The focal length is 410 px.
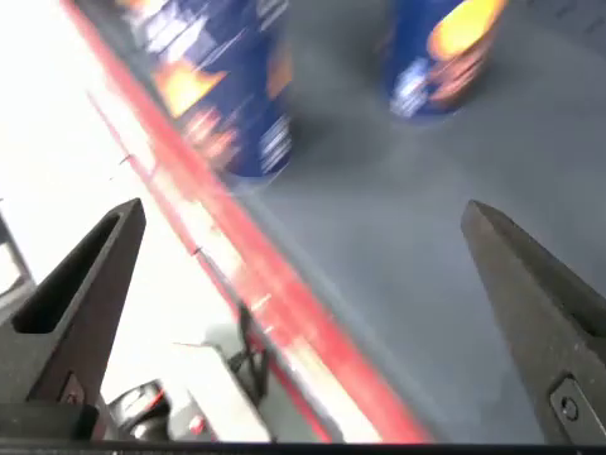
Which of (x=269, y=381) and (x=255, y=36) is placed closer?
(x=255, y=36)

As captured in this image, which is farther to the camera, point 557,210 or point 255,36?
point 557,210

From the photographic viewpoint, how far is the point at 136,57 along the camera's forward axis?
1.190 ft

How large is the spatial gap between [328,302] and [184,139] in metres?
0.170

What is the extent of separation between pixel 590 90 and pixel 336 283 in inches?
9.52

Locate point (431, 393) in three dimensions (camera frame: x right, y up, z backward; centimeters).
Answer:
(6.7, -8.8, -22.5)

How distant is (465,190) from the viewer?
284mm

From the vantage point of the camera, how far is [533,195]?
0.281 meters

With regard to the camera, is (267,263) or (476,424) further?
(267,263)

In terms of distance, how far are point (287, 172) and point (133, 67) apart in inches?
7.29

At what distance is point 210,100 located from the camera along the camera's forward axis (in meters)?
0.212

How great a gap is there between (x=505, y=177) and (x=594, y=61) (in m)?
0.135

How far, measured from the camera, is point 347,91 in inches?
12.93

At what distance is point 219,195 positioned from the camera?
0.967 ft

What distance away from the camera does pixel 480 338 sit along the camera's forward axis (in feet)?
0.783

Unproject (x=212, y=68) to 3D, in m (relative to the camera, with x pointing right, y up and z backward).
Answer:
(-0.043, 0.075, -0.192)

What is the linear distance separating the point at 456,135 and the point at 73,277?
28.1 cm

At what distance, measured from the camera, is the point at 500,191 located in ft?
0.926

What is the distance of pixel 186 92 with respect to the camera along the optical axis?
0.693 ft

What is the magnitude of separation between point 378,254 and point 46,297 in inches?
8.23

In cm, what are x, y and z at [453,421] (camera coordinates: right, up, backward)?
(7.7, -9.9, -21.9)

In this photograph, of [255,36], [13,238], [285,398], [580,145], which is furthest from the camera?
[285,398]

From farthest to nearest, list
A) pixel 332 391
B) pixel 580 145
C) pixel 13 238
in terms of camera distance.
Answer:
pixel 13 238, pixel 580 145, pixel 332 391
